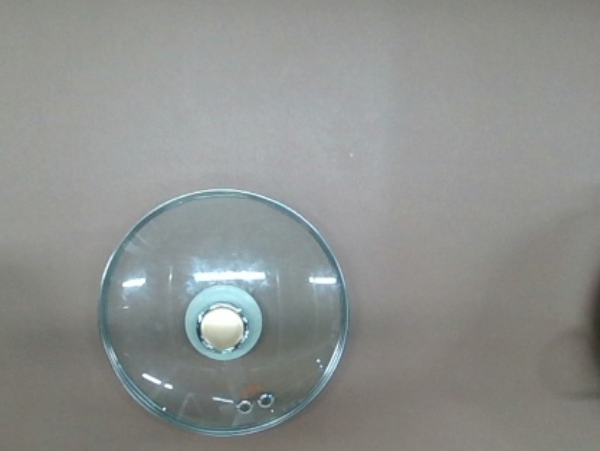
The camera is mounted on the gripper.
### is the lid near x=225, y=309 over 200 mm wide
yes

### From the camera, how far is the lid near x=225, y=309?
19.0 in

